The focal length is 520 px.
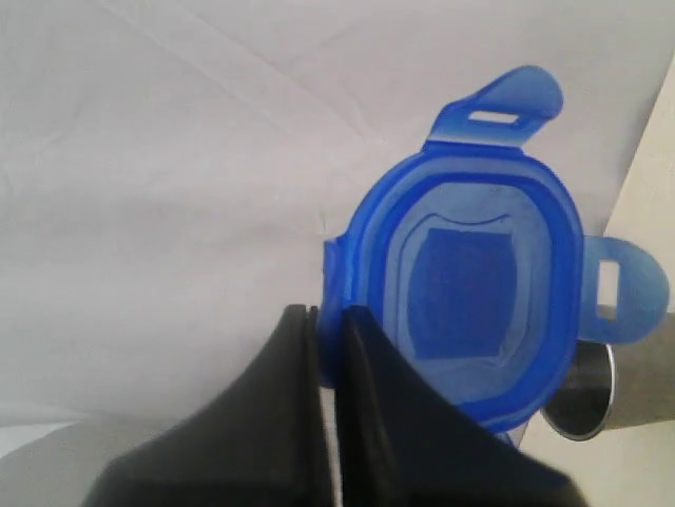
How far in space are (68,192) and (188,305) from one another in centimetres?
12.8

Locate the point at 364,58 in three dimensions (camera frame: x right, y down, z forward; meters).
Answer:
(0.021, -0.127, 0.385)

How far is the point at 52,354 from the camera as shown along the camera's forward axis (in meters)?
0.44

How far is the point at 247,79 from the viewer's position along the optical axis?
0.38 meters

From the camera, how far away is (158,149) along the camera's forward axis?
1.280 feet

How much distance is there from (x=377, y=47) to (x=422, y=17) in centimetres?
3.8

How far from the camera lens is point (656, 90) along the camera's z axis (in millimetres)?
425

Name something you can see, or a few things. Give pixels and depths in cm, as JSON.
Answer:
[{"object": "steel cup", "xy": [590, 395], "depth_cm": 32.3}, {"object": "blue lid", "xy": [476, 265], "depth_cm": 16.6}]

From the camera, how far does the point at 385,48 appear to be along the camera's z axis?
384mm

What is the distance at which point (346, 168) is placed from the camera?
1.366ft

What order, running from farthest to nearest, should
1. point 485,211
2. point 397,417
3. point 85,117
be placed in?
point 85,117
point 485,211
point 397,417

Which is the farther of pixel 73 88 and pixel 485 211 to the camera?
pixel 73 88

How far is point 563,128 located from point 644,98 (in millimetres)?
69

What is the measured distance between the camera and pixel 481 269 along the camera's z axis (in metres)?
0.17

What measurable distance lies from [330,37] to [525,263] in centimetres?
26.2

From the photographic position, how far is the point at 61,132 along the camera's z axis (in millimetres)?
377

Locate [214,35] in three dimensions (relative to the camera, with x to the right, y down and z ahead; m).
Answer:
(-0.084, -0.135, 0.364)

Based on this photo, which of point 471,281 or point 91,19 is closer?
point 471,281
